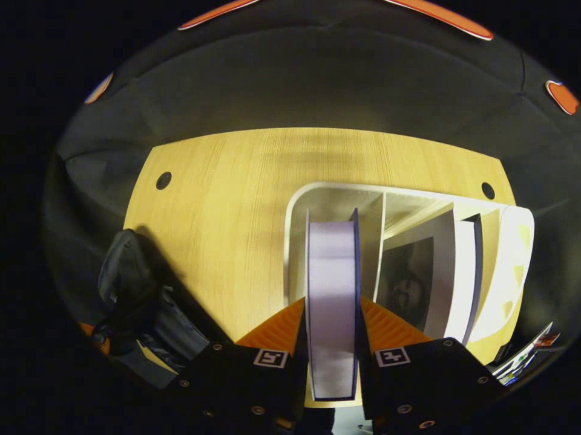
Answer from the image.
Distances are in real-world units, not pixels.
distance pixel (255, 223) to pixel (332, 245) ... 24.6 cm.
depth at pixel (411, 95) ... 21.9 cm.
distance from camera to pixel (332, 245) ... 13.5 cm.
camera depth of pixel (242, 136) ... 43.1 cm.
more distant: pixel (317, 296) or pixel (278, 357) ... Pixel (317, 296).
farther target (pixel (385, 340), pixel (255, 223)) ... Pixel (255, 223).
